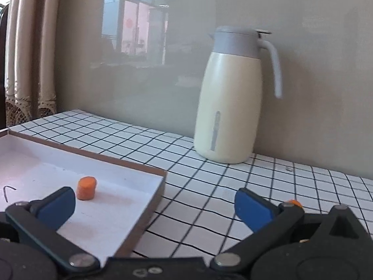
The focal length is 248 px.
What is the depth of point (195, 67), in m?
0.593
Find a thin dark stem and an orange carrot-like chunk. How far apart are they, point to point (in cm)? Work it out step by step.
Thin dark stem: pixel (4, 188), depth ≈ 32.2 cm
Orange carrot-like chunk: pixel (86, 188), depth ≈ 32.6 cm
Difference across the image ≈ 13.8 cm
Depth difference = 32.6 − 32.2 = 0.4 cm
Straight-line distance = √(difference across the image² + depth difference²) = √(13.8² + 0.4²) = 13.8 cm
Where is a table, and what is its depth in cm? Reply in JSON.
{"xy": [228, 171], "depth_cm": 46.0}
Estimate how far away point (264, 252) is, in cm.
6.1
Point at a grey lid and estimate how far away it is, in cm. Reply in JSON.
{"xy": [236, 42], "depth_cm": 43.1}
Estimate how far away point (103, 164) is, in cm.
38.0
